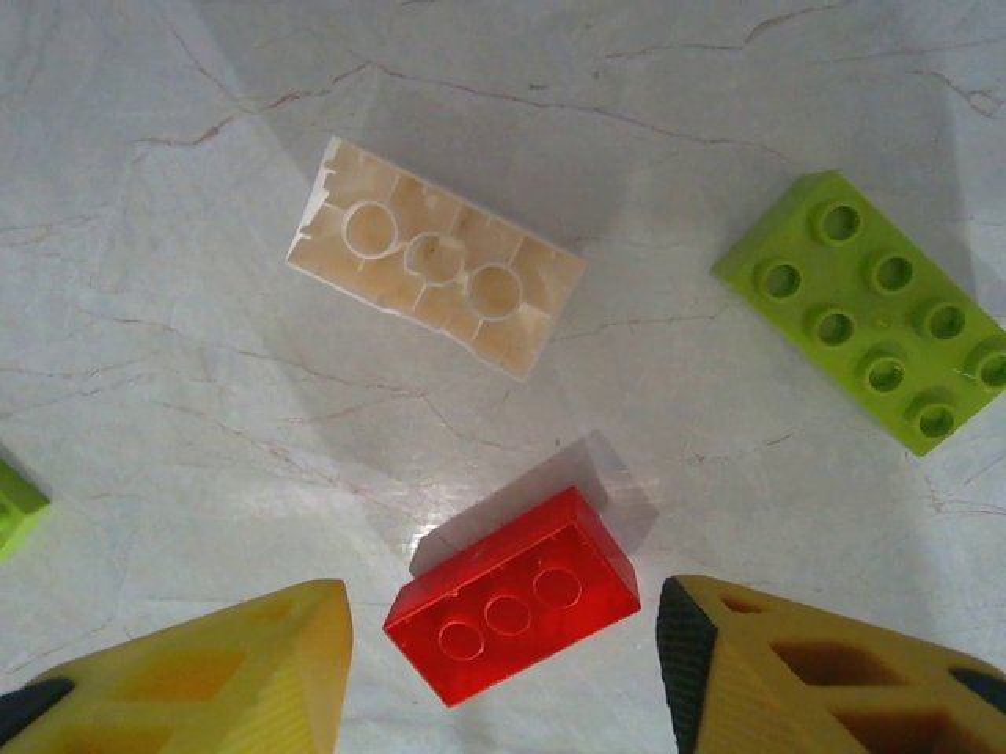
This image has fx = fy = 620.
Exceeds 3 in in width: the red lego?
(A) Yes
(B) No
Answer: (B)
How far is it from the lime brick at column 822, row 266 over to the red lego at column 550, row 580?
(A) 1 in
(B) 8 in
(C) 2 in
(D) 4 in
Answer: (D)
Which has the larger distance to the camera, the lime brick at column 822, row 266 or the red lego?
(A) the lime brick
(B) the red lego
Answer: (B)
